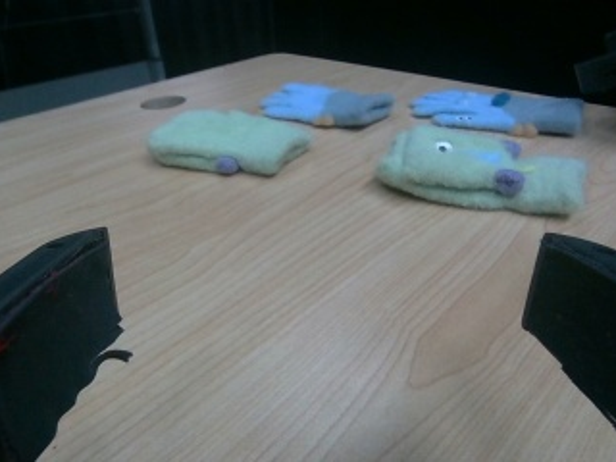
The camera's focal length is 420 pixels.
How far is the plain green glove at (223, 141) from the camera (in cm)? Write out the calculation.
True size ≈ 11.9 cm
Edges: (149, 138), (308, 146)
Size in the image = √((308 - 149)² + (146 - 138)²) = 159 px
Depth = focal length · true size / size in the image = 420 · 11.9 / 159 = 31.4 cm
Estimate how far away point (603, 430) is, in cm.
13.3
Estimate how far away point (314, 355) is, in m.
0.163
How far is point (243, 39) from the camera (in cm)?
171.0
